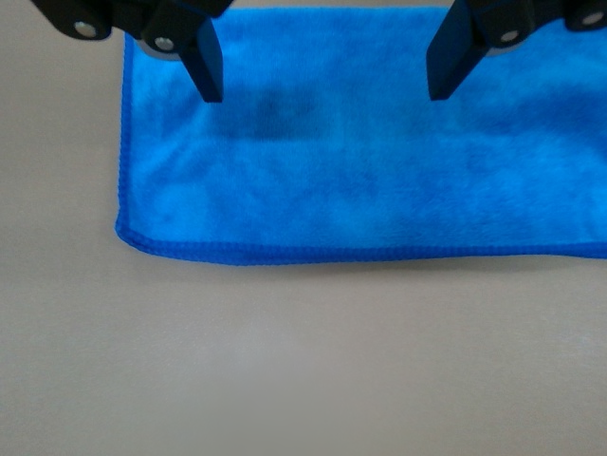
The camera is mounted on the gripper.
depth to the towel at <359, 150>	0.18 m
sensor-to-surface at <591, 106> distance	0.18 m
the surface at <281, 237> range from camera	0.18 m
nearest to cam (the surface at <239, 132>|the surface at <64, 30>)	The surface at <64, 30>
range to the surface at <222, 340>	0.18 m
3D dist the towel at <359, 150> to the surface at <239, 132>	0.06 m
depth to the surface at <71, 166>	0.19 m
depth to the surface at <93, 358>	0.17 m
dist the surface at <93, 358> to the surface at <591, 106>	0.28 m
